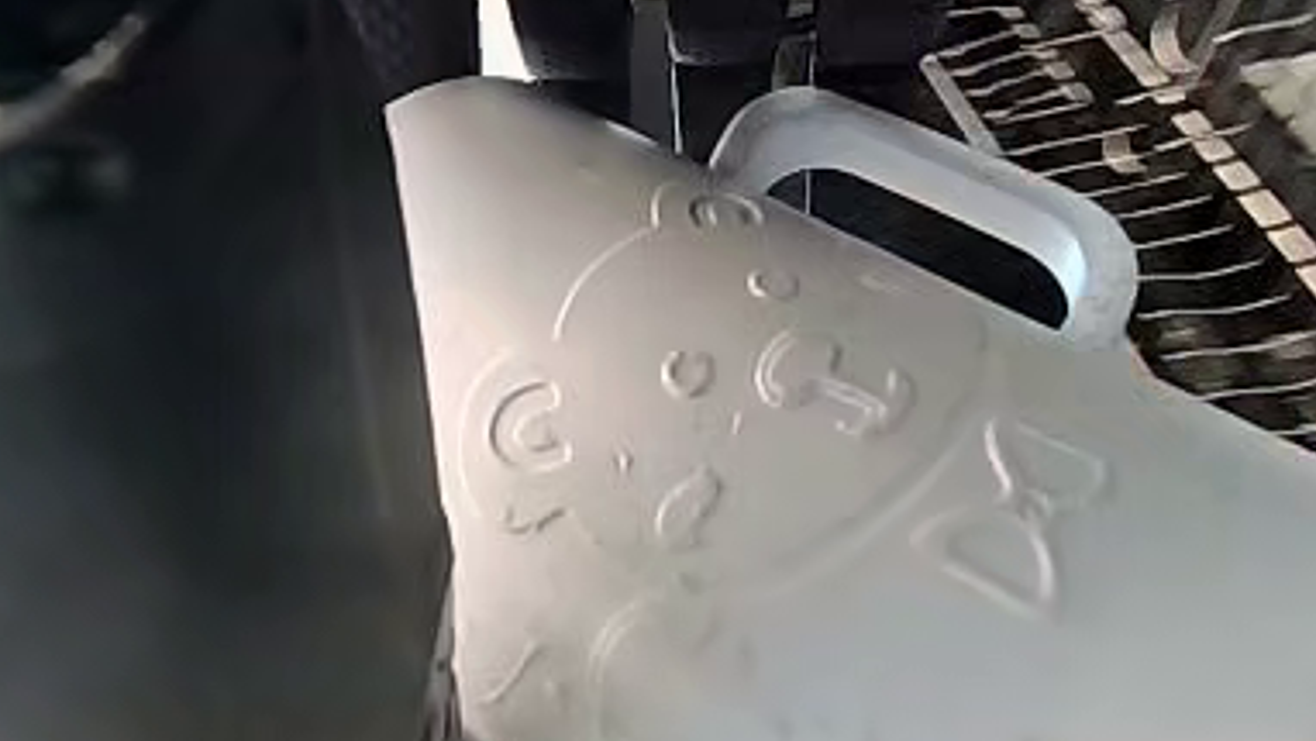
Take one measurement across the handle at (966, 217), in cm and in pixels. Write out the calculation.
Real size ≈ 5.1 cm
Edges: (739, 114), (1135, 294)
Size in pixels = √((1135 - 739)² + (294 - 114)²) = 435 px
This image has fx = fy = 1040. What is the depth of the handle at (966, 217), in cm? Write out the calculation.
Depth = focal length · real size / size in pixels = 1040 · 5.1 / 435 = 12.2 cm
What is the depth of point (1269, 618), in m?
0.07
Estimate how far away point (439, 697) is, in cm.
7.2
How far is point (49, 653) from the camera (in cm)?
5.2
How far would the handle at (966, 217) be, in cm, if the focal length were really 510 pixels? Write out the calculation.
Depth = focal length · real size / size in pixels = 510 · 5.1 / 435 = 6.0 cm
